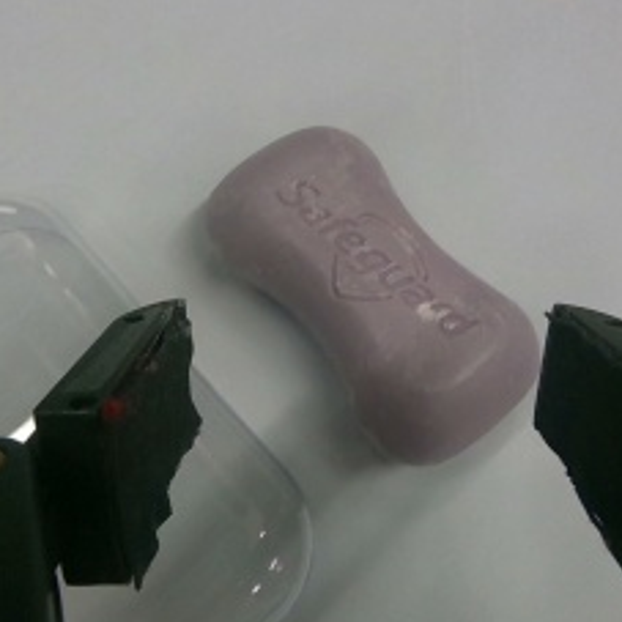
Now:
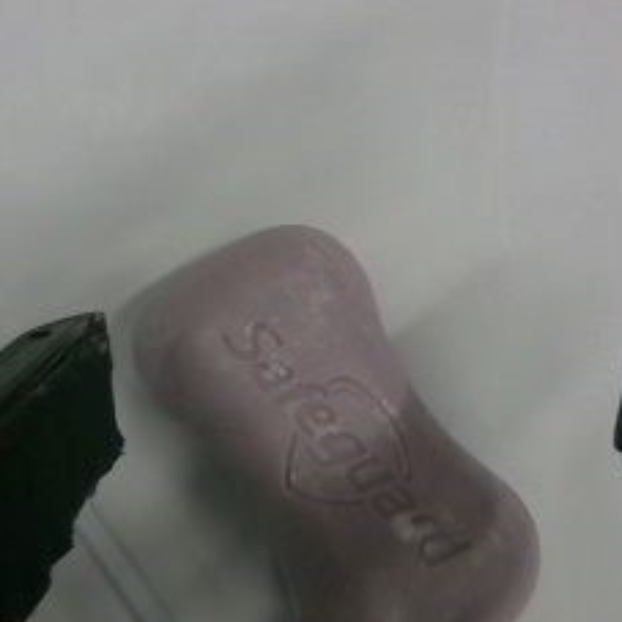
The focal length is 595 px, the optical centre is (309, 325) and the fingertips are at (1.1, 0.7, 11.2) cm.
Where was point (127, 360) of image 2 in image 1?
[202, 228]
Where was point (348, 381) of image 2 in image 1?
[371, 216]
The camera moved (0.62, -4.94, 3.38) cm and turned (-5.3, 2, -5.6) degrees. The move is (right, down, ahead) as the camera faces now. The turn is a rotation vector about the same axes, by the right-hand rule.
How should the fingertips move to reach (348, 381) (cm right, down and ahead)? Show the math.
In image 1: (371, 216)
Lens distortion: small
Corrected for the turn = (371, 216) rotated by (5.3, -2, 5.6) degrees = (364, 164)
Shift in y = 164 − 381 = -217 px
Pixels from centre = 164 − 325 = -161 px
Depth = (focal length × move down − pixels from centre × move ahead) / shift = (595 × (-4.94) − (-161) × 3.38) / (-217) = (-2939.3 − (-544.18)) / (-217) = -2395.12 / (-217) = 11.0 cm
Right of the camera = (x − centre x) × depth / focal length = (348 − 309) × 11.0 / 595 = 0.7 cm
Down from the camera = (y − centre y) × depth / focal length = (381 − 325) × 11.0 / 595 = 1.0 cm
Offset = (right, down, depth) − fingertips = (0.7, 1.0, 11.0) − (1.1, 0.7, 11.2) = (-0.4, 0.3, -0.2) cm
Between the fingers? yes
